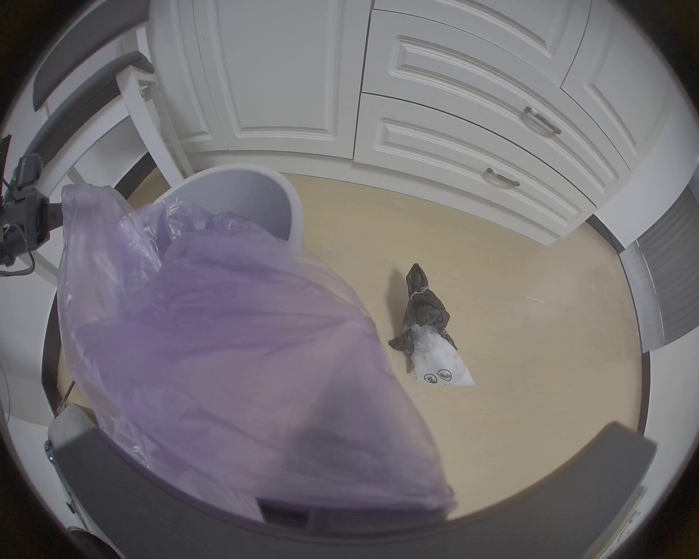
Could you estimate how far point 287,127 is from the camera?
396 millimetres

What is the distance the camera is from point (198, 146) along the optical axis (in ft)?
1.448

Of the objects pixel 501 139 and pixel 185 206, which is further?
pixel 501 139

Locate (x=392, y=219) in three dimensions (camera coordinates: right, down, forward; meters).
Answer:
(0.116, -0.162, 0.488)

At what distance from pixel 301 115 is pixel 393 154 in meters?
0.249

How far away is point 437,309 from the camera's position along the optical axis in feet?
0.868

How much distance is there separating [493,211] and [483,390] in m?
0.516

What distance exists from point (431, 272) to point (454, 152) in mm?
304

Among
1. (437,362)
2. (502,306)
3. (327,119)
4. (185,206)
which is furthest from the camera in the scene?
(502,306)

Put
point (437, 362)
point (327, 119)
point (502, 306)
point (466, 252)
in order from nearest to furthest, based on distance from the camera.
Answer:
point (437, 362) < point (327, 119) < point (502, 306) < point (466, 252)

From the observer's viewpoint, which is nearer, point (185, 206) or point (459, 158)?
point (185, 206)

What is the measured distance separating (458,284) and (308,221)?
0.404 meters

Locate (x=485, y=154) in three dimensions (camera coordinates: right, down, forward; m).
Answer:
(0.332, -0.307, 0.346)

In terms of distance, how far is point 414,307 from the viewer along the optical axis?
29.0 centimetres

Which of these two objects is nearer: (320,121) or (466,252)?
(320,121)

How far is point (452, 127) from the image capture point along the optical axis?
318 mm

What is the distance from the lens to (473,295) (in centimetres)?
41.0

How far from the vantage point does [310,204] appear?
48.9cm

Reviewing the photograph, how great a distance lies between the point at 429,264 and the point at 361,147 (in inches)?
13.39

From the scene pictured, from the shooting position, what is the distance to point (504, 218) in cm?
49.8

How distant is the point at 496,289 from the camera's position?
424 millimetres

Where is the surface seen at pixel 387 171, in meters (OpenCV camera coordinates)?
(0.105, -0.301, 0.478)

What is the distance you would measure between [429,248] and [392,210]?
0.148m
